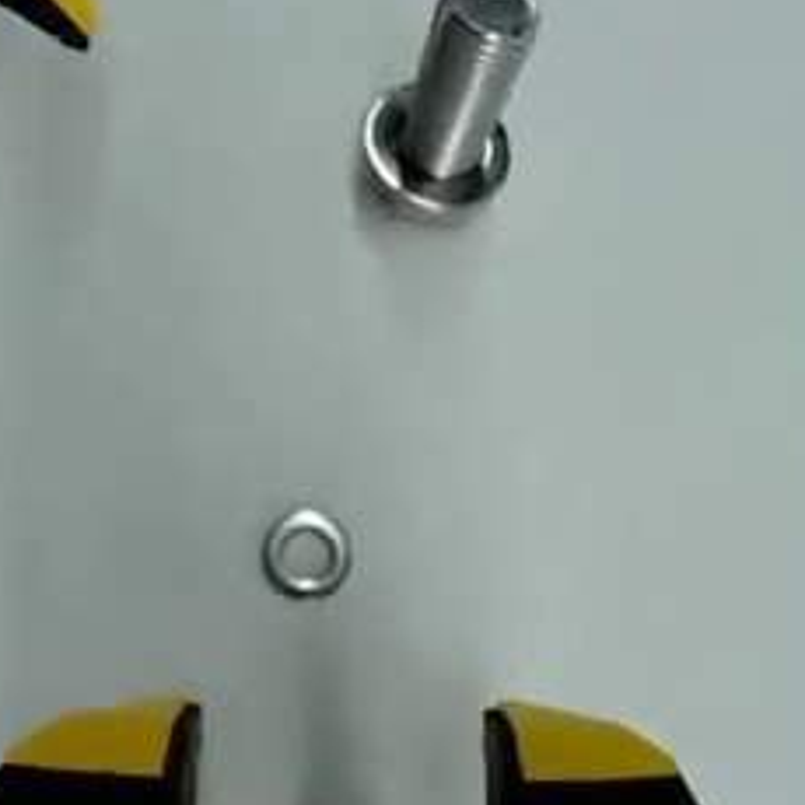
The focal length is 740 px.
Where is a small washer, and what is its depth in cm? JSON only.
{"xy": [302, 530], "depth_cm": 16.3}
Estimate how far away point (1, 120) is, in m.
0.186
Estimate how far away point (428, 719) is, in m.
0.154
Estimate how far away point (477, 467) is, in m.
0.169
